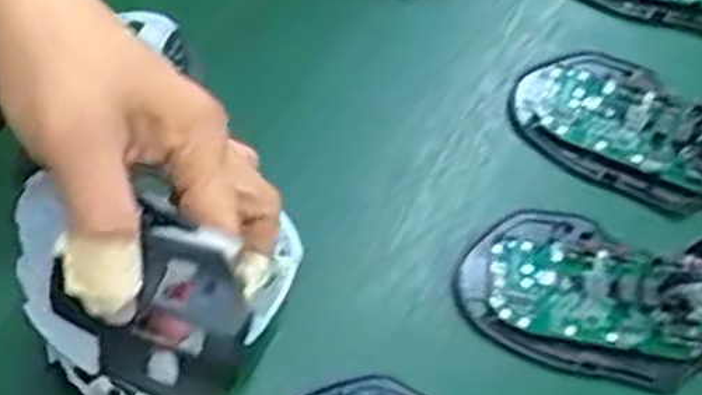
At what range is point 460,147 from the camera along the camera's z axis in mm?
488

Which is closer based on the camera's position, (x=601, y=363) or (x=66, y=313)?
(x=66, y=313)

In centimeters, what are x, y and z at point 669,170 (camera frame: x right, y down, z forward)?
(14.8, -1.4, 48.5)

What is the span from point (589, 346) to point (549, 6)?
0.656ft

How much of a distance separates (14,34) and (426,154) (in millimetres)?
254

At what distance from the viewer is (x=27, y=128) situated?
0.281m

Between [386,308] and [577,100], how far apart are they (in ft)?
0.487

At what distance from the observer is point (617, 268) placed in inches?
17.69

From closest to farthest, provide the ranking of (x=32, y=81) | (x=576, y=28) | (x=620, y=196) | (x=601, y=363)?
(x=32, y=81) → (x=601, y=363) → (x=620, y=196) → (x=576, y=28)

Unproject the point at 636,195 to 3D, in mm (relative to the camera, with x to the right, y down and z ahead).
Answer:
(133, -2, 482)

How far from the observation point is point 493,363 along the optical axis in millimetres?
439

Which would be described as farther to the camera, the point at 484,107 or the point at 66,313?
the point at 484,107

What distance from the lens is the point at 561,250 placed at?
0.454 m

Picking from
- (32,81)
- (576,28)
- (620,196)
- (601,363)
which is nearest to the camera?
(32,81)

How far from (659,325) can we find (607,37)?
0.539 ft

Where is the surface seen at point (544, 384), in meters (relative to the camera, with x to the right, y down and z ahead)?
(0.081, 0.079, 0.436)

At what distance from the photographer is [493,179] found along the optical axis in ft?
1.572

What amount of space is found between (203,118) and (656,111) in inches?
10.79

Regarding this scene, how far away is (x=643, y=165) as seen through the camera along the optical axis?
0.486m

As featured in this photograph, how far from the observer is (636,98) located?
1.643 ft

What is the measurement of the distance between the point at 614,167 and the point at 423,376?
0.141 metres

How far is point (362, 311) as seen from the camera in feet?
1.456
